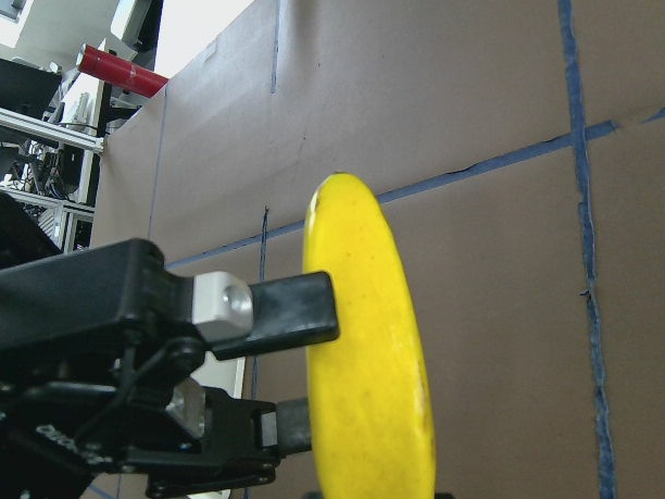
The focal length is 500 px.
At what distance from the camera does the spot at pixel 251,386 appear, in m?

0.606

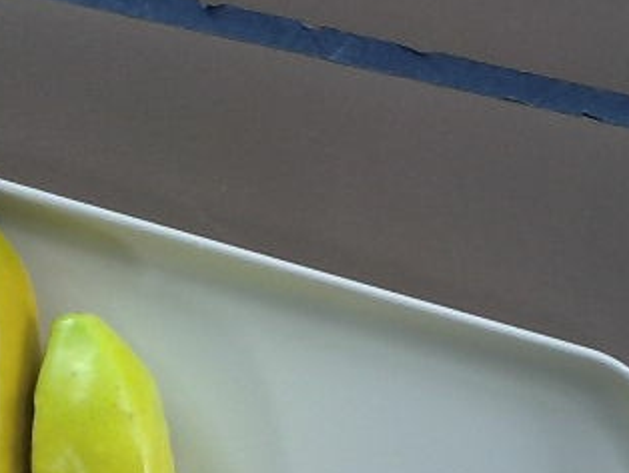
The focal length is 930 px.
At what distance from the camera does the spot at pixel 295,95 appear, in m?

0.271

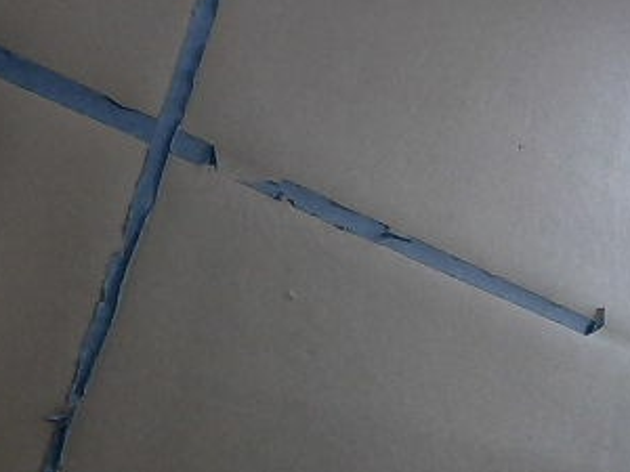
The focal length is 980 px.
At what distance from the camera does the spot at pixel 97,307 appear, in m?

0.365

